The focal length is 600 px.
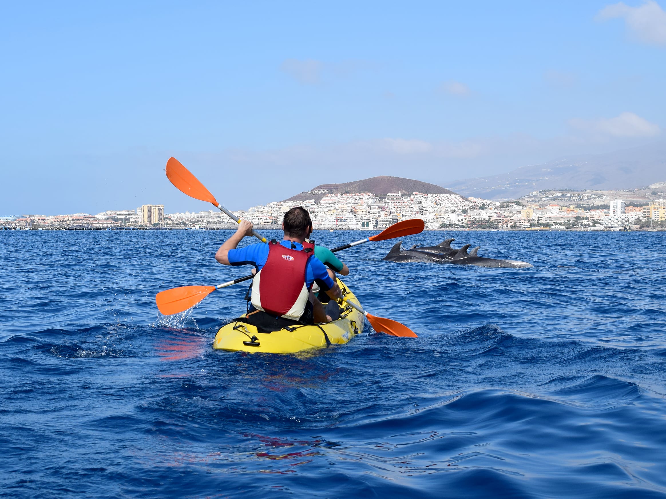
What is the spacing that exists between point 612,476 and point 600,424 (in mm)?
1397

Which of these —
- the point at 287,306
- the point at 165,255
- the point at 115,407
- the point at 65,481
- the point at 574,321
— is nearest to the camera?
the point at 65,481

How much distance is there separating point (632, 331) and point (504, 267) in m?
15.3

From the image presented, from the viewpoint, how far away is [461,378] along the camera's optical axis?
7.59 meters

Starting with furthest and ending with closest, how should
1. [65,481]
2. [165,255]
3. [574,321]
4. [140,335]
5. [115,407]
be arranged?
[165,255]
[574,321]
[140,335]
[115,407]
[65,481]

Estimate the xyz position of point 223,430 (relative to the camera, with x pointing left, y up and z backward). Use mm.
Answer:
(972, -1618, -5330)

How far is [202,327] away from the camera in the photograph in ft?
38.5

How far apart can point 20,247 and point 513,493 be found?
54.9 meters

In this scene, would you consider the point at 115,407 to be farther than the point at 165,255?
No

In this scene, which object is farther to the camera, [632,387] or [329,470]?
[632,387]

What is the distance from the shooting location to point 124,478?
13.7 feet

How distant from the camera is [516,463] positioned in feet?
15.3

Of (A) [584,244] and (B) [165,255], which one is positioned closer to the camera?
(B) [165,255]

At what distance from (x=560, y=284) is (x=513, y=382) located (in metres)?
14.2

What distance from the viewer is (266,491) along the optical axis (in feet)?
13.2

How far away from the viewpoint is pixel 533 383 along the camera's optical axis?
732 centimetres

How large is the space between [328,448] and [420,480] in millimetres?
907

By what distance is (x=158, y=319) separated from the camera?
1212cm

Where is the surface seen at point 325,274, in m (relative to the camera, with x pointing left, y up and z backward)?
(0.11, -0.37, -8.66)

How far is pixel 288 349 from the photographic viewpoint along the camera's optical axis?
844 cm

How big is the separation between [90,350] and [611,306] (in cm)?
1207

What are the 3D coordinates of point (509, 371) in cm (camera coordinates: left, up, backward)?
(-235, -163, -795)

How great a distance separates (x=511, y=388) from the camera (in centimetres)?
696
